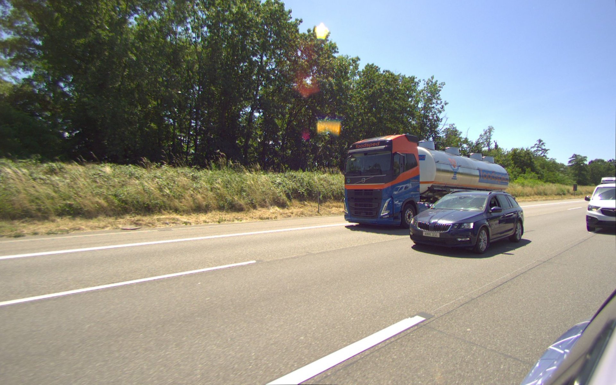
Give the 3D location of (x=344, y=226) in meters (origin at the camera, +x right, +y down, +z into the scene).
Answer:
(1.65, 1.45, 12.92)

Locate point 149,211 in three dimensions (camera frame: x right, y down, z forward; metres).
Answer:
(-6.51, 0.94, 13.42)

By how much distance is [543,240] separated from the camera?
929cm

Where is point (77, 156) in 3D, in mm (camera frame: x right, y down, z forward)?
(-16266, -2217, 22913)

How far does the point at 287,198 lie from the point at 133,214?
319 inches

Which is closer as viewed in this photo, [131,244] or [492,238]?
[492,238]

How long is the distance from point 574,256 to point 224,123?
1144 inches

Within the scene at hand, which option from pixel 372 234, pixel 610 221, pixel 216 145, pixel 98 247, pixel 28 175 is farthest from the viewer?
pixel 216 145

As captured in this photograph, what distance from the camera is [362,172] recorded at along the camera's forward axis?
13.0 meters

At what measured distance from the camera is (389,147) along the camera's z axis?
1211 cm

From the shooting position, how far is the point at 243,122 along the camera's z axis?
1472 inches

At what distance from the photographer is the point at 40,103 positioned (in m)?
24.6

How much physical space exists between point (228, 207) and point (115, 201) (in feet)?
16.1

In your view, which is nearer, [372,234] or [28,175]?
[372,234]

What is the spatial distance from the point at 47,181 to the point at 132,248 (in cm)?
743

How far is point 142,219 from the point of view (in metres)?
12.6

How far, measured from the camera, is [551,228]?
39.2 feet

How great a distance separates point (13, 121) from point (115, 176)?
8.70 meters

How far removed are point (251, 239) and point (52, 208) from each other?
7.76 m

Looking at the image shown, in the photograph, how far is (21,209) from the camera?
11.0m

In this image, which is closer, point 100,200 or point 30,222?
point 30,222

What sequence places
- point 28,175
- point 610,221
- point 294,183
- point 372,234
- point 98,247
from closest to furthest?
point 98,247, point 372,234, point 610,221, point 28,175, point 294,183

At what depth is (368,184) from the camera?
12763mm
